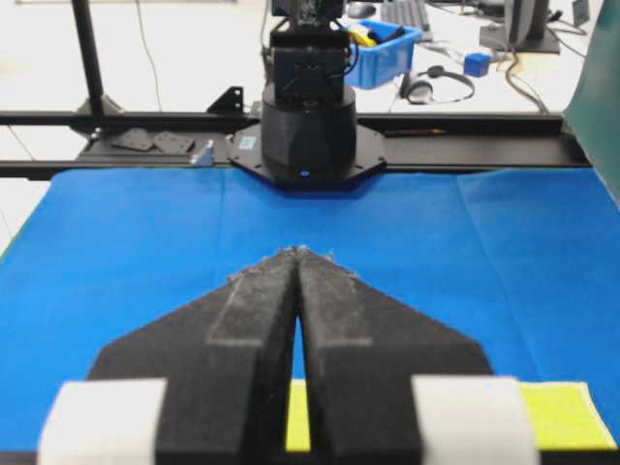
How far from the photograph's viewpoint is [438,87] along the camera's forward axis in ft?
3.765

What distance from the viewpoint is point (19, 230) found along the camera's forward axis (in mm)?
706

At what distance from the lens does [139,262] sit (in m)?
0.648

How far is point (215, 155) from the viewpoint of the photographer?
2.860 ft

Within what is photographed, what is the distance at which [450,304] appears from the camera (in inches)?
23.33

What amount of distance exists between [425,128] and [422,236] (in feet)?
1.025

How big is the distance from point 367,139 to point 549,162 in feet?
0.821

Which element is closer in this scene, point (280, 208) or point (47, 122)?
point (280, 208)

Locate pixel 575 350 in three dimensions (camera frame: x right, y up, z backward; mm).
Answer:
(231, -93, -539)

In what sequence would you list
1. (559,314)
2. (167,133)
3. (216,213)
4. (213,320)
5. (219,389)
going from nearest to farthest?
(219,389), (213,320), (559,314), (216,213), (167,133)

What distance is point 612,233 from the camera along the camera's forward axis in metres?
0.695

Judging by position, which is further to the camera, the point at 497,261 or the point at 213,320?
the point at 497,261

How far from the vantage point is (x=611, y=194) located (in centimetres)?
76.0

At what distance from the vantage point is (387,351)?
3.21 inches

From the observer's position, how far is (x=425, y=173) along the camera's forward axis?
83.0 cm

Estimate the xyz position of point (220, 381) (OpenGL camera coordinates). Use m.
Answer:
(-0.010, -0.017, -0.076)

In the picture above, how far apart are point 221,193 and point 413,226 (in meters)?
0.237

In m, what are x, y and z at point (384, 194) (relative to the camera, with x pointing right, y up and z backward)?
(0.096, 0.058, -0.776)

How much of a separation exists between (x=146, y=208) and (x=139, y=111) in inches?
11.01

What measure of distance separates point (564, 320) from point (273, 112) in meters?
0.397

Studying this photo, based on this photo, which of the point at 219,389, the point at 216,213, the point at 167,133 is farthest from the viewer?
the point at 167,133

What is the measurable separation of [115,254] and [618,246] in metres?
0.534

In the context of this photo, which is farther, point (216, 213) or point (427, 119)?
point (427, 119)
